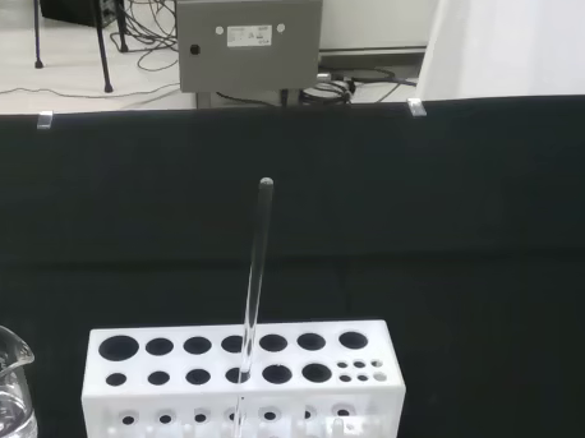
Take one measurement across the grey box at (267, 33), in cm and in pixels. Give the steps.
Physical size ≈ 43.7 cm
Opposite edges: (178, 33), (319, 33)
Size in the image = 319 − 178 = 141 px
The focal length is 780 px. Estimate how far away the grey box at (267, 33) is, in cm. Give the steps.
Depth = focal length × physical size / size in the image = 780 × 43.7 / 141 = 241.7 cm
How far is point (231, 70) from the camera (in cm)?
248.6
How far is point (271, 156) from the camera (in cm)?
96.9
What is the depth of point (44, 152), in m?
0.99
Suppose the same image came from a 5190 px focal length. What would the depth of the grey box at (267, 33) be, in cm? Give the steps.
Depth = focal length × physical size / size in the image = 5190 × 43.7 / 141 = 1608.5 cm
